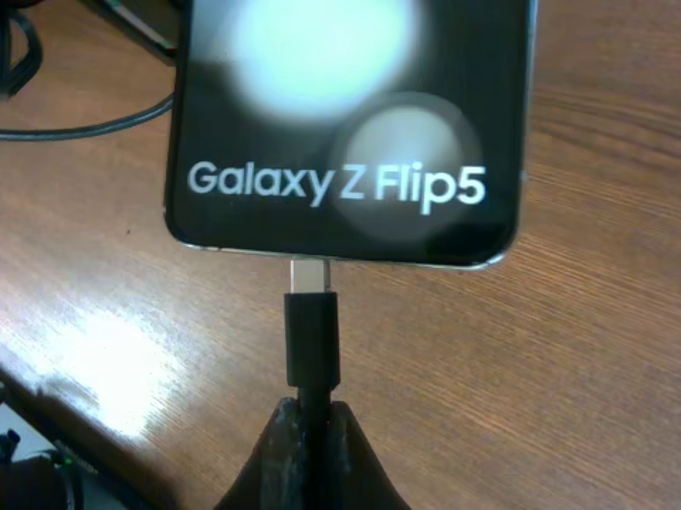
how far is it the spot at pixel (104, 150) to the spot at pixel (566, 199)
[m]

~0.380 metres

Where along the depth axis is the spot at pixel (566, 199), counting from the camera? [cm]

It's about 27.8 centimetres away.

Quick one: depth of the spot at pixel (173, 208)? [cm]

Close to 9.1 centimetres.

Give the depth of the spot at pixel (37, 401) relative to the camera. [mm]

It's roughly 370 millimetres from the lens.

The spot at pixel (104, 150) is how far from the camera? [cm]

About 41.1 centimetres from the camera.

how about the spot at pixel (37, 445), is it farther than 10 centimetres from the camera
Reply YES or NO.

YES

